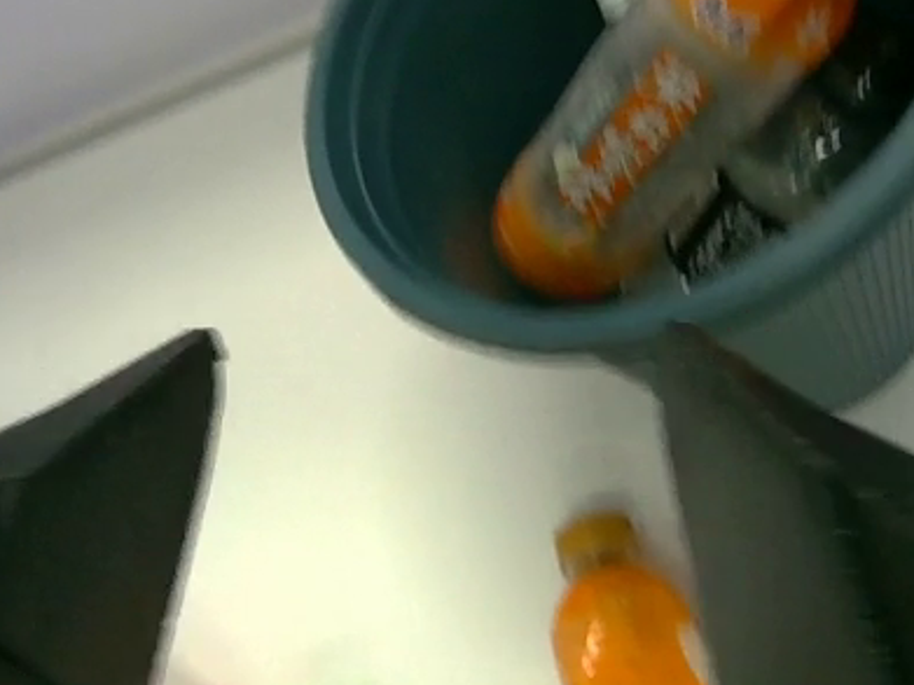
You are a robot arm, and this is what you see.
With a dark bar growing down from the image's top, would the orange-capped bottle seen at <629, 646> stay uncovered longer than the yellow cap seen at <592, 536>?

yes

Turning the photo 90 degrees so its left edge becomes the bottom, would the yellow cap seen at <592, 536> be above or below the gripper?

above

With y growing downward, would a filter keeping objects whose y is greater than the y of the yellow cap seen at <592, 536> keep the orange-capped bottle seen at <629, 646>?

yes

